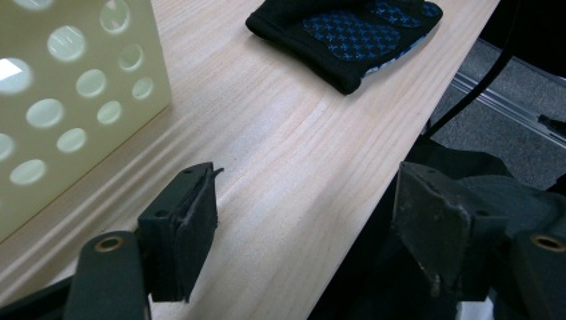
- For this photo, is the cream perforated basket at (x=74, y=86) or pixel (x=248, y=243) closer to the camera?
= cream perforated basket at (x=74, y=86)
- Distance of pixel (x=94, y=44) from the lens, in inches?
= 3.2
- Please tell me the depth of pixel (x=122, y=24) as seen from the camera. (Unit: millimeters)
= 84
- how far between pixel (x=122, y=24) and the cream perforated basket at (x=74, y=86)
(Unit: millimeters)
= 23
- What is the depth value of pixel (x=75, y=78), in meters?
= 0.082
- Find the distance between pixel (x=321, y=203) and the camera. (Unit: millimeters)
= 121
